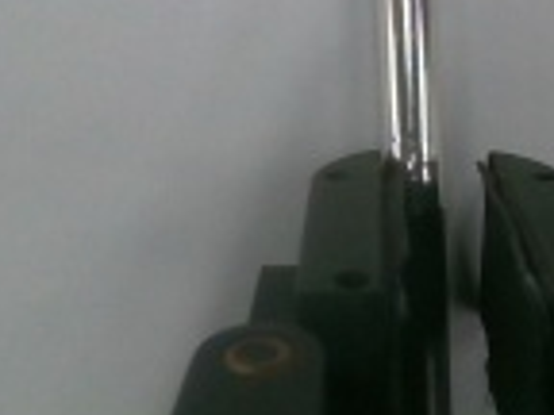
Please tell me the depth of the point at 55,155 as seen from the camera. Use a full sentence.
Answer: Along the camera's viewing axis, the point at 55,155 is 11.0 centimetres out.
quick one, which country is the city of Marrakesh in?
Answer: Morocco
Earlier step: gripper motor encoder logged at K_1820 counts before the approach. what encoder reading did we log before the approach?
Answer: K_1820 counts
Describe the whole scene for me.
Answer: A blurry close-up shows dark gripper parts in the lower right of the frame. A shiny silver rod-like object with a dark lower part runs up between the jaws to the top edge. The background is a plain pale grey surface.
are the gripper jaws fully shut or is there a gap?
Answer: There's a gap; not fully shut
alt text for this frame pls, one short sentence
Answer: Dark gripper jaws near a shiny, rod-like metal object over a plain pale grey surface.
Is the point at 313,301 further away from the camera than the point near 402,1?
Answer: No.
